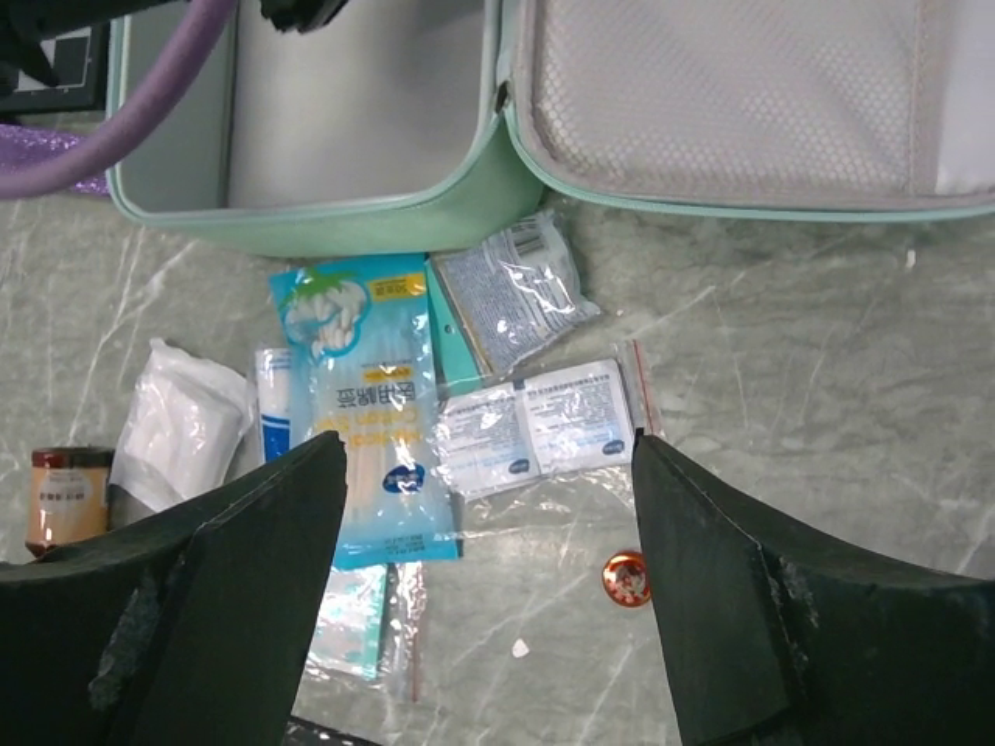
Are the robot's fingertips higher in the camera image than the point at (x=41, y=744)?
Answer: yes
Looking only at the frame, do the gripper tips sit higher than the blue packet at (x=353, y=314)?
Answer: no
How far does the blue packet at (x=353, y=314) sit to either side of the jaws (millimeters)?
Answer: left 83 millimeters
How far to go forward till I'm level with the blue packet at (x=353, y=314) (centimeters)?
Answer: 16.1 centimeters
